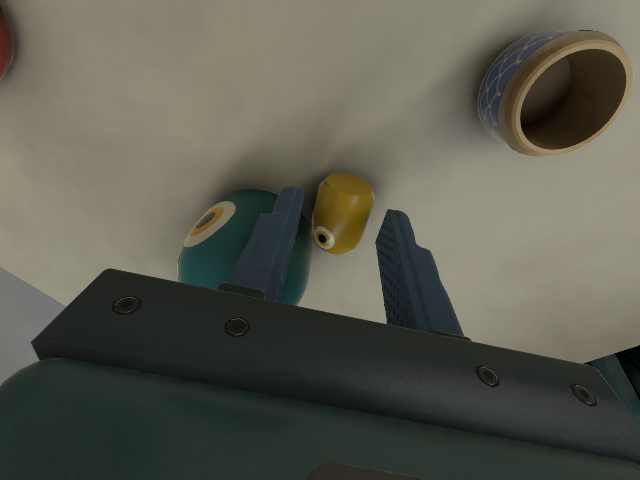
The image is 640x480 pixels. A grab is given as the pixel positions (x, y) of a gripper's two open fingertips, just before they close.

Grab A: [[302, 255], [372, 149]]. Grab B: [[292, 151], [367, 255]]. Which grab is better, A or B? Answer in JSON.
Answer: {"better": "B", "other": "blocked"}

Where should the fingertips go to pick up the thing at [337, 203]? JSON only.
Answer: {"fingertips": [[307, 151], [365, 250]]}

